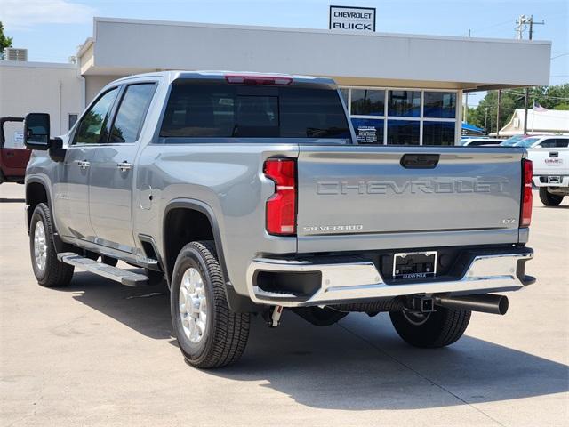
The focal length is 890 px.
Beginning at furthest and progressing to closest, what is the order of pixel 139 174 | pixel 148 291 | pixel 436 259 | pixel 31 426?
1. pixel 148 291
2. pixel 139 174
3. pixel 436 259
4. pixel 31 426

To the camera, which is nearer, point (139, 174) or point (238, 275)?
point (238, 275)

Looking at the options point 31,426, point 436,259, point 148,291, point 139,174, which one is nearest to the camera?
point 31,426

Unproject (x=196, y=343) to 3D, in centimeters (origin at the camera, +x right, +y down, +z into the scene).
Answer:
(-60, 89, 612)

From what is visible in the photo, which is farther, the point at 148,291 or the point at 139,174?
the point at 148,291

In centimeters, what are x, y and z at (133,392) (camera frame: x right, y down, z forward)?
(-94, 112, 559)

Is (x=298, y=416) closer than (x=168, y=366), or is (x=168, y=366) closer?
(x=298, y=416)

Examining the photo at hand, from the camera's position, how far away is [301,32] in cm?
2783

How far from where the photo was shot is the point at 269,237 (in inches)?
208

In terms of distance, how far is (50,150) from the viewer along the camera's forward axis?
8719 mm

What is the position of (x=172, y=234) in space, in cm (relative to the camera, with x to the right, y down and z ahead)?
(-83, 15, 658)

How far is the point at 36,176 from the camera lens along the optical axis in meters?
9.36

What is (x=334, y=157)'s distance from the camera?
5.32 meters

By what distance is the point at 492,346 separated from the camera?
23.2 feet

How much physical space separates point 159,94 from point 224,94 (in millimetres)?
558

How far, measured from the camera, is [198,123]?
7285 millimetres

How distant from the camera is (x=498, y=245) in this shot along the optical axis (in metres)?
6.06

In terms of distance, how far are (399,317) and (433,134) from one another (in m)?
25.2

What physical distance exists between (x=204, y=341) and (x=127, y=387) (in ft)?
1.95

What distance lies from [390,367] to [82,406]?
2223 mm

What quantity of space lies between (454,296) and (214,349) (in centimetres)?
161

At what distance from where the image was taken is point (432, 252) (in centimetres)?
578

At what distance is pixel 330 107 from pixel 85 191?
2.31m
